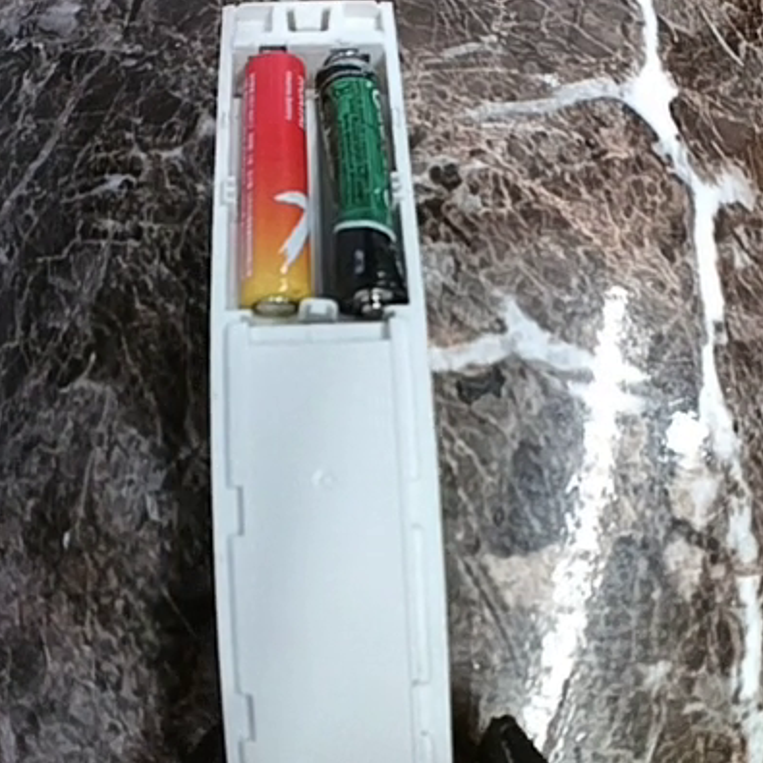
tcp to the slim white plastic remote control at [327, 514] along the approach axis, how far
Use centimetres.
about 0.6 centimeters

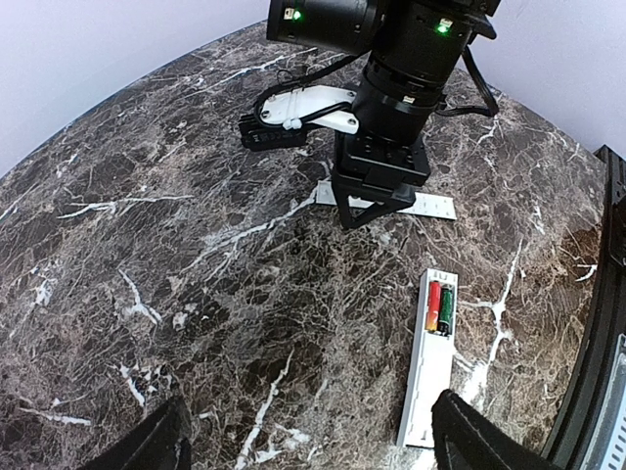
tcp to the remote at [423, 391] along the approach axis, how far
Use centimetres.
about 9.2 centimeters

